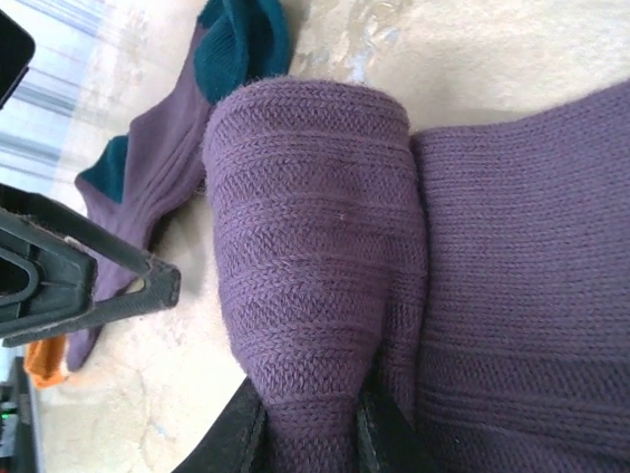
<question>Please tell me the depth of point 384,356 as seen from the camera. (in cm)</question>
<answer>roughly 9.1 centimeters</answer>
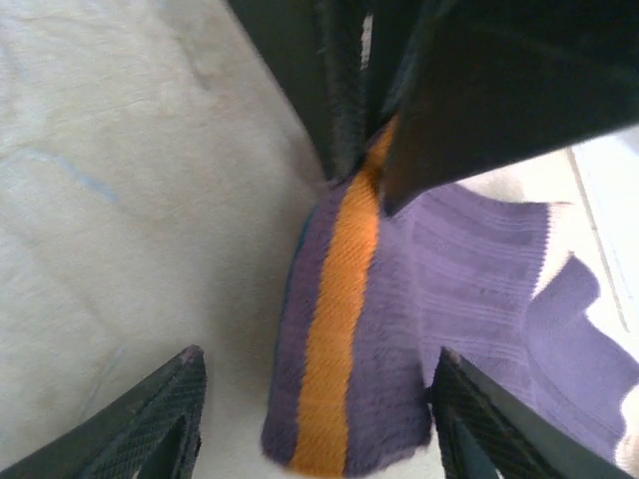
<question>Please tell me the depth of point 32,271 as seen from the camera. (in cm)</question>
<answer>roughly 8.1 centimeters</answer>
